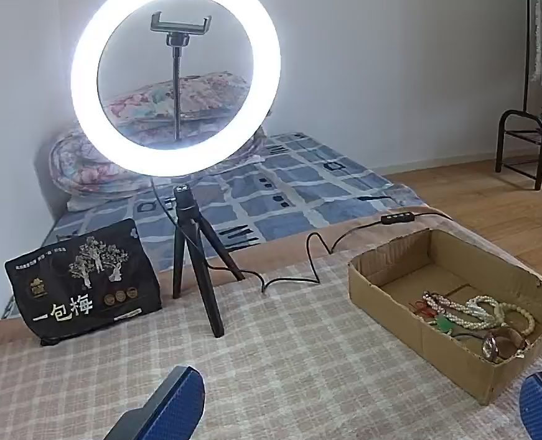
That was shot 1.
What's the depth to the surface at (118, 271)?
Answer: Roughly 0.5 m
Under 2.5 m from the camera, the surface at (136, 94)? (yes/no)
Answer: Yes
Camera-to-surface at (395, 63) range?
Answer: Roughly 1.8 m
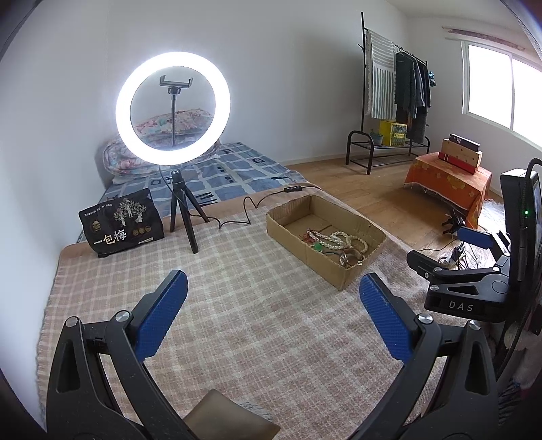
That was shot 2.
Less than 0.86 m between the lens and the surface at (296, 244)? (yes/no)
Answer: Yes
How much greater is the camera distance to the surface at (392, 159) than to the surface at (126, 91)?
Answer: Roughly 2.0 m
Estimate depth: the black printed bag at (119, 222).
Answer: Roughly 0.5 m
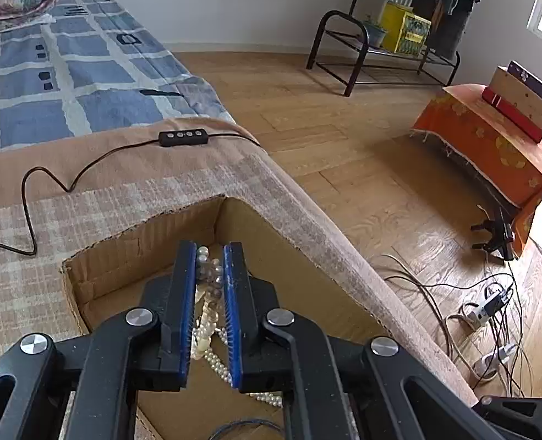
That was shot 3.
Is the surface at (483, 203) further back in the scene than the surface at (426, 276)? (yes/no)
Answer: Yes
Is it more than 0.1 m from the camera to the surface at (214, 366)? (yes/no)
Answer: Yes
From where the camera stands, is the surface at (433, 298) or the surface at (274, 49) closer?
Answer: The surface at (433, 298)
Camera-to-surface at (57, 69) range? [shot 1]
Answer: Roughly 1.3 m
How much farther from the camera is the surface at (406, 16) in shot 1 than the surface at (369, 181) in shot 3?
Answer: 0.5 m
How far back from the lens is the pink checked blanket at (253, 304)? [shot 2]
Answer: Roughly 0.4 m
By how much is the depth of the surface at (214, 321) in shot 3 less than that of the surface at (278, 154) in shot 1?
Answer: 1.3 m
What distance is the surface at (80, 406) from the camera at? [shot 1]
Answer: Roughly 0.4 m
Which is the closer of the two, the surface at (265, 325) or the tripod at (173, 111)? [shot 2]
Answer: The surface at (265, 325)
